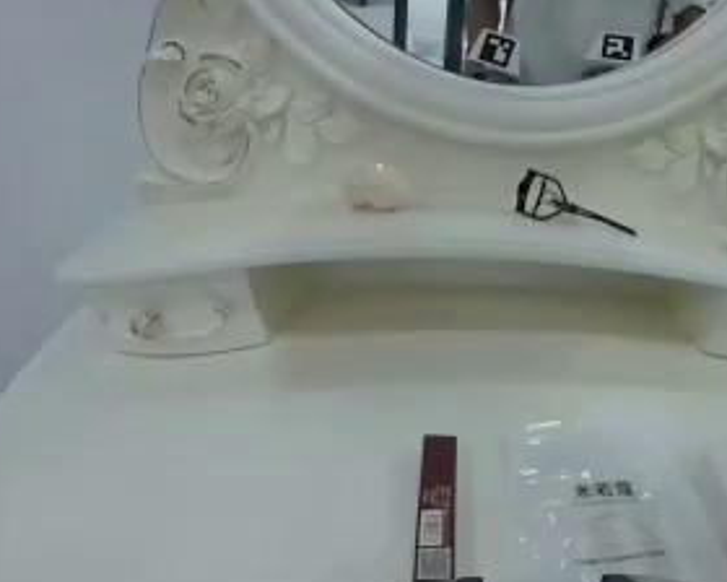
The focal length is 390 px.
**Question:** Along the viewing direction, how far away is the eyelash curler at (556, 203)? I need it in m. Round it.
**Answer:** 0.29 meters

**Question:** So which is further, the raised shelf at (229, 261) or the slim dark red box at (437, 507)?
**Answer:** The raised shelf

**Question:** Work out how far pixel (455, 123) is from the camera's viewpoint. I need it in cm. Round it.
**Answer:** 32 centimeters

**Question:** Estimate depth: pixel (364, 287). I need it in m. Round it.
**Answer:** 0.41 meters

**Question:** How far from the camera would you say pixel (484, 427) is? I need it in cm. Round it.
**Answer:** 23 centimeters

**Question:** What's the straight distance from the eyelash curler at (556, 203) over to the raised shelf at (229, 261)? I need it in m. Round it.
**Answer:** 0.24 meters

